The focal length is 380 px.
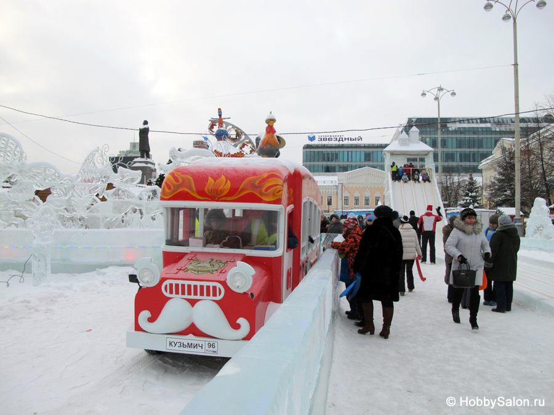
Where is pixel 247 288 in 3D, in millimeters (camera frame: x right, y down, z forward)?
(-330, 911, 4277)

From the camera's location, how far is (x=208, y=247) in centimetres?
531

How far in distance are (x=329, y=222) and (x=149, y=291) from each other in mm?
11146

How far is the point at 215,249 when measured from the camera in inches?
207

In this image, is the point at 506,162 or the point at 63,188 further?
the point at 506,162

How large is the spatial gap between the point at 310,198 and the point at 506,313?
4.00 m

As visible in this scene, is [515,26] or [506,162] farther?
[506,162]

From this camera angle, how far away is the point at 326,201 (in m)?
64.9

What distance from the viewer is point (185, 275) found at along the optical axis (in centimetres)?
453

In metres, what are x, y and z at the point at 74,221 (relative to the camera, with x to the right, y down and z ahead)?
(-7.39, 0.49, 13.80)

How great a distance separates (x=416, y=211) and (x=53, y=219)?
817 inches

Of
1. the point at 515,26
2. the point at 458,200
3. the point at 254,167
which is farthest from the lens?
the point at 458,200

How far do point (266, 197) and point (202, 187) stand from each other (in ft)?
3.01

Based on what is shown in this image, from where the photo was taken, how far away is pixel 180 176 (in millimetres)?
5375

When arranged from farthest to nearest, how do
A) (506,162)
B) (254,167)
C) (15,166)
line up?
(506,162) → (15,166) → (254,167)

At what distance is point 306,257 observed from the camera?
23.4 ft

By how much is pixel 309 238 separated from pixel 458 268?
2.52 meters

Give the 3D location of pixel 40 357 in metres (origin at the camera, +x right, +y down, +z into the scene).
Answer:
(-3.25, 2.07, 5.21)

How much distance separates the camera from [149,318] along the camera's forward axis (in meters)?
4.55

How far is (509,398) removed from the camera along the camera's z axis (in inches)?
141

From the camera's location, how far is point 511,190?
3578 centimetres

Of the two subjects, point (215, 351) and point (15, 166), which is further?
point (15, 166)

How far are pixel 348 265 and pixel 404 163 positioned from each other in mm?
31633
